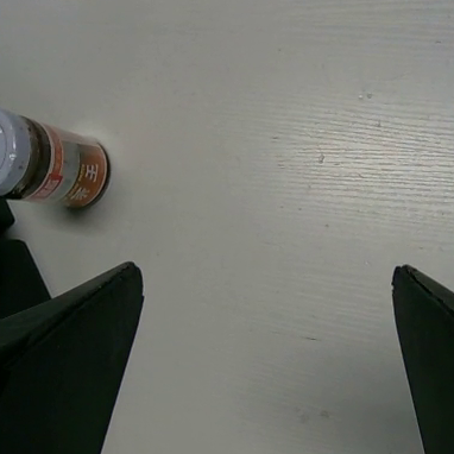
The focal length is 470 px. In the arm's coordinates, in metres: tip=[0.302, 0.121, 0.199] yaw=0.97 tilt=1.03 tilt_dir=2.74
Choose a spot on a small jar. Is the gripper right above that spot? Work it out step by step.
Small jar: at (25, 158)
Where the gripper would land: (362, 275)
Gap right in the picture ≈ -0.211 m
Gap up in the picture ≈ 0.076 m
Picture right, in the arm's axes = (cos(yaw), sin(yaw)) = (cos(0.97), sin(0.97)) = (0.565, 0.825)
Picture up, in the arm's axes = (-sin(yaw), cos(yaw)) = (-0.825, 0.565)
Move = gap right × picture right + gap up × picture up = -0.211 × (0.565, 0.825) + 0.076 × (-0.825, 0.565) = (-0.182, -0.131) m
New position = tip + move = (0.302, 0.121) + (-0.182, -0.131) = (0.120, -0.010) m
Length of the move = √((-0.182)² + (-0.131)²) = 0.224 m
Lined up (within 0.02 m)? 0.224 ≥ 0.02, so no
